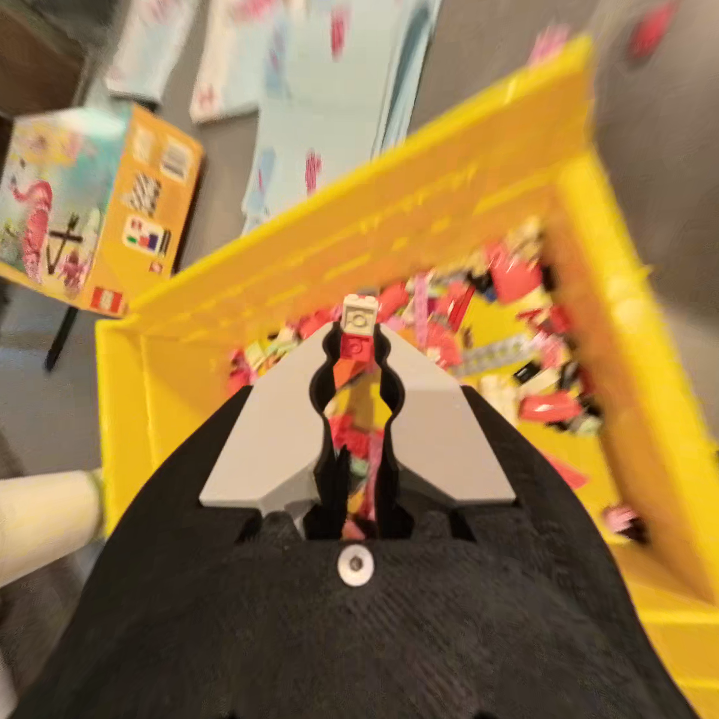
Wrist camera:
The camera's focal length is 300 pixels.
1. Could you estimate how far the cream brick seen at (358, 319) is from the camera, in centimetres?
Its depth is about 14.6 cm.
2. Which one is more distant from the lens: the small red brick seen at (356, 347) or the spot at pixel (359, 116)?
The spot at pixel (359, 116) lies farther out.
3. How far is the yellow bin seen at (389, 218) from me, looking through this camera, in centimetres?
Estimated at 15.2 cm.
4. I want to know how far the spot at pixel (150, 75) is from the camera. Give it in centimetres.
Somewhere near 36.1 cm.
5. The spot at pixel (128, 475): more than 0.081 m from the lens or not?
Yes
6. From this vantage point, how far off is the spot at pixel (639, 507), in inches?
6.1 in from the camera.
